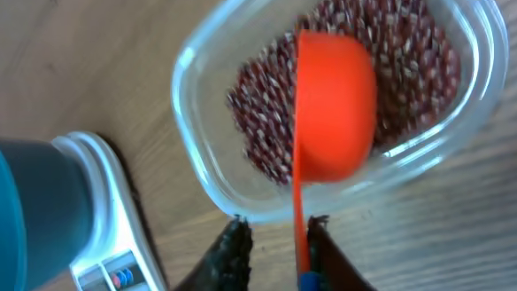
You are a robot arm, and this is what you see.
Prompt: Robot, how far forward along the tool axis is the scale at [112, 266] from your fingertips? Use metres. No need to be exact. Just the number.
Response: 0.16

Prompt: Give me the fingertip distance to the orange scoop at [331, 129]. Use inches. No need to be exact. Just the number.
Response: 2

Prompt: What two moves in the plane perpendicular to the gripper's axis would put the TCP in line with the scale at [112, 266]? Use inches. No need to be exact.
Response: left 8, down 8

